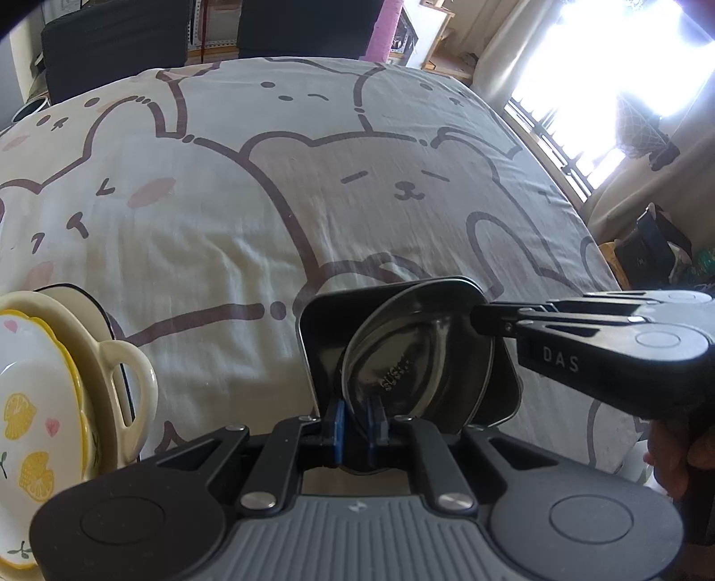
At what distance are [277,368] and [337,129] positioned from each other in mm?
288

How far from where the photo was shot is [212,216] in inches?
9.97

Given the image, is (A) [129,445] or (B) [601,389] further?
(A) [129,445]

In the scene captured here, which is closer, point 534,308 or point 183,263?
point 534,308

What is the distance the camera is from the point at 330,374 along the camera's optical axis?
0.175 metres

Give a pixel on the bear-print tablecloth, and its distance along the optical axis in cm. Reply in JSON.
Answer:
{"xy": [268, 201], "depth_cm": 27.4}

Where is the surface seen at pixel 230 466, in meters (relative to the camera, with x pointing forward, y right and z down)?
(0.076, -0.032, 0.036)

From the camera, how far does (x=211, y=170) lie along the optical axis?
0.273 meters

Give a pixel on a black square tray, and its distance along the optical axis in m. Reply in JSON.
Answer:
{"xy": [322, 331], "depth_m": 0.181}

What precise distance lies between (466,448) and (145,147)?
0.382m

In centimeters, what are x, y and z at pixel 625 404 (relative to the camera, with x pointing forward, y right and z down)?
(7.9, 8.6, 2.5)

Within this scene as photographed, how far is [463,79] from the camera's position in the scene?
205.0 cm

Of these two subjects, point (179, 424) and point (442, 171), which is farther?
point (442, 171)

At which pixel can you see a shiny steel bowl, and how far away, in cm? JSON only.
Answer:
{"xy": [414, 358], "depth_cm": 19.0}

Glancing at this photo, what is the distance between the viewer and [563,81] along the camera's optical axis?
1713 millimetres

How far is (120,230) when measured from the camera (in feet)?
0.734

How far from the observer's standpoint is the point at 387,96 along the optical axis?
0.413 meters

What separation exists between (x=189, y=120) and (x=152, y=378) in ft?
1.054

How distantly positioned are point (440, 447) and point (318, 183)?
280 mm

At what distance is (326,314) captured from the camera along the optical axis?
183mm
